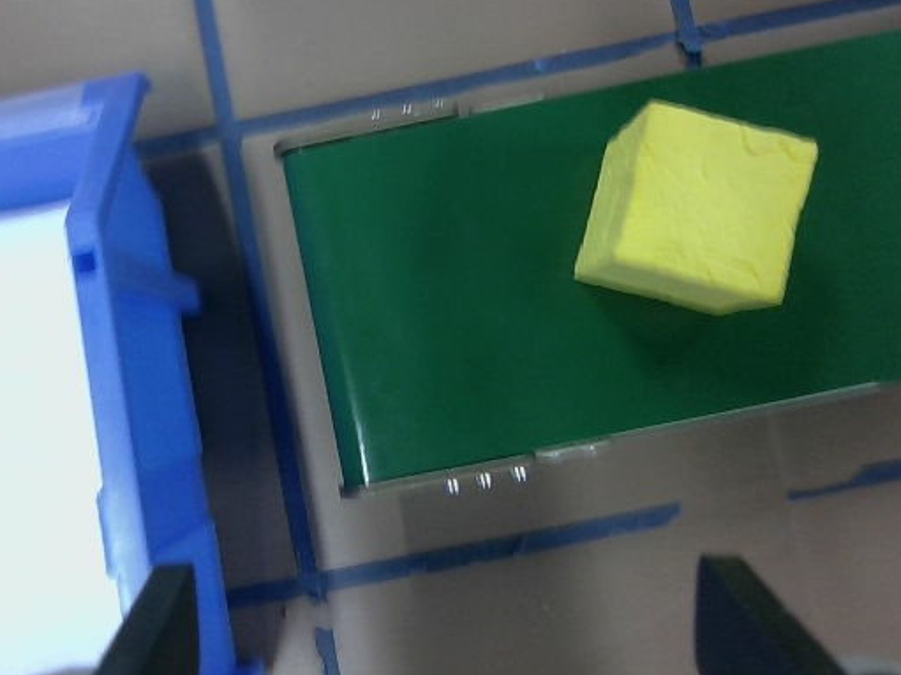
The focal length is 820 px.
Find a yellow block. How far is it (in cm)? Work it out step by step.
Pixel: (697, 205)
Edges: (596, 185), (795, 234)
Apparent size = √((795 − 596)² + (234 − 185)²) = 205 px
True size ≈ 7.7 cm
Distance from the camera = focal length × true size / apparent size = 820 × 7.7 / 205 = 30.8 cm
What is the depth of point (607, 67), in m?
0.420
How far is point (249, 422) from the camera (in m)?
0.411
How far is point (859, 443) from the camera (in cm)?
39.5
